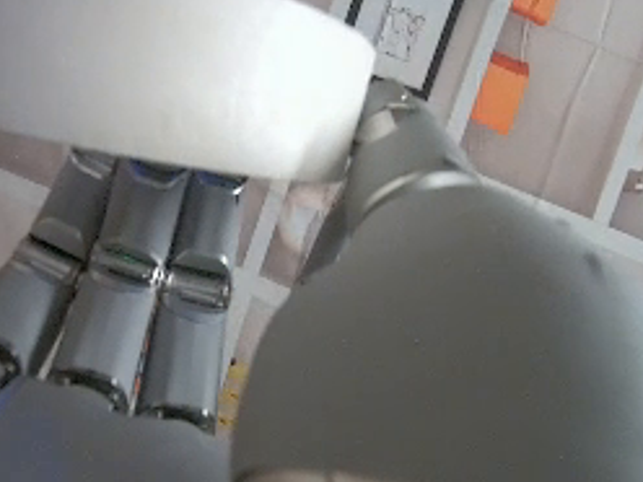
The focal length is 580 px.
closer to camera (the surface at [483, 68] vs the surface at [154, 200]): the surface at [154, 200]
deeper of the surface at [247, 322] and the surface at [32, 71]: the surface at [247, 322]
estimated depth of the surface at [167, 286]: 4.6 inches
depth at the surface at [426, 42]: 23.0 inches
camera-to-surface at [172, 361] distance: 4.3 inches
